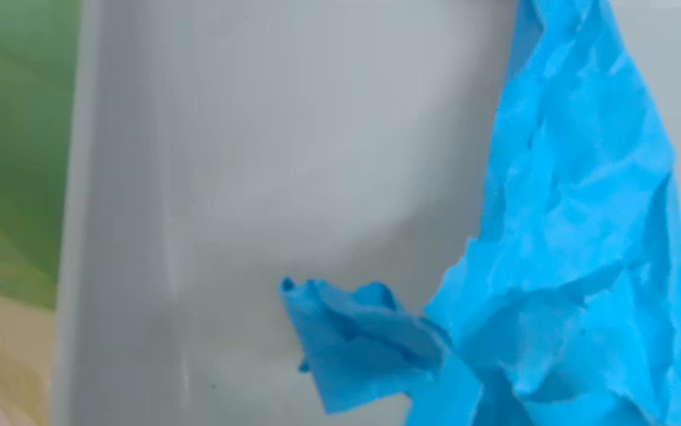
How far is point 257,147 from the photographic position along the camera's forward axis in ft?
0.360

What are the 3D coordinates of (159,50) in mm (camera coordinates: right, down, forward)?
(-32, -27, 115)

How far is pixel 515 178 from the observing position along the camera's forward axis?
0.082 metres

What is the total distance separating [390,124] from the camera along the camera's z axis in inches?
4.17

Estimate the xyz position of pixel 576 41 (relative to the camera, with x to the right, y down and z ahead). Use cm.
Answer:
(4.0, -2.7, 8.5)

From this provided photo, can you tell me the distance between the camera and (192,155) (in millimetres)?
111

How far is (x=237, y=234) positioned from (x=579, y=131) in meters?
0.066

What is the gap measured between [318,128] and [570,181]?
0.050 m

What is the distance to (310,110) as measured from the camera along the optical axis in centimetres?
10.9

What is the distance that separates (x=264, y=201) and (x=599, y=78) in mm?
65

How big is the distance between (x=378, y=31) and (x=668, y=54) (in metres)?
0.057

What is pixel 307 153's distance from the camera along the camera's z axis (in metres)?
0.108

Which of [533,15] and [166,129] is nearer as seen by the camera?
[533,15]

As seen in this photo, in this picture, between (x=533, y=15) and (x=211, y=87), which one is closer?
(x=533, y=15)

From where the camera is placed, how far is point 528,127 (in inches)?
3.31

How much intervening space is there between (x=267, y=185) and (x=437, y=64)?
0.130ft

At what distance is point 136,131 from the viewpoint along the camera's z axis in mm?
110

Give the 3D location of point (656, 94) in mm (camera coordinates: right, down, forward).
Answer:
(61, -22, 93)

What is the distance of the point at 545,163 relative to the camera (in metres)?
0.083

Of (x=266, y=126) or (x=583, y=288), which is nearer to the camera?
(x=583, y=288)
